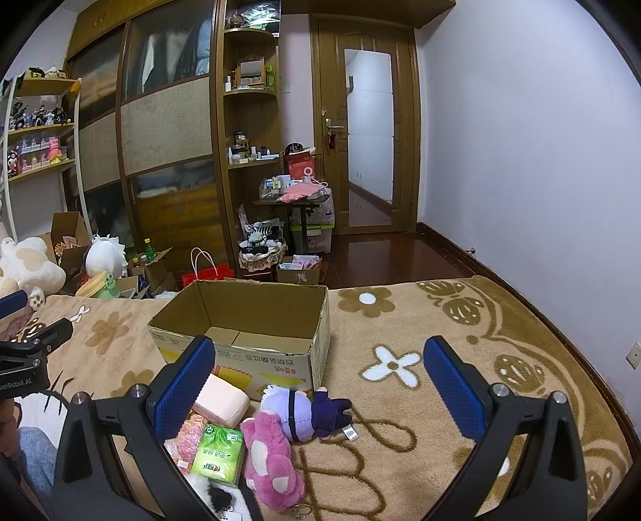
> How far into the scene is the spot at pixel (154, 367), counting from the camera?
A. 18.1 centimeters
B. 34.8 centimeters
B
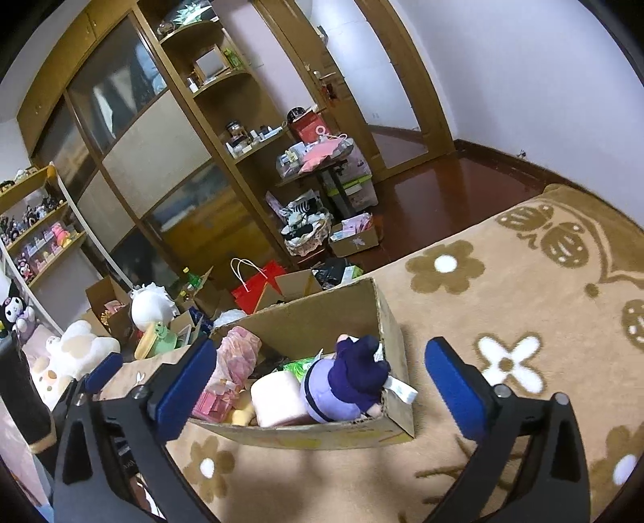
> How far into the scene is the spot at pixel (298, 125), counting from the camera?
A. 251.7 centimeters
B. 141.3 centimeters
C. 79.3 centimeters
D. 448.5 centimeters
B
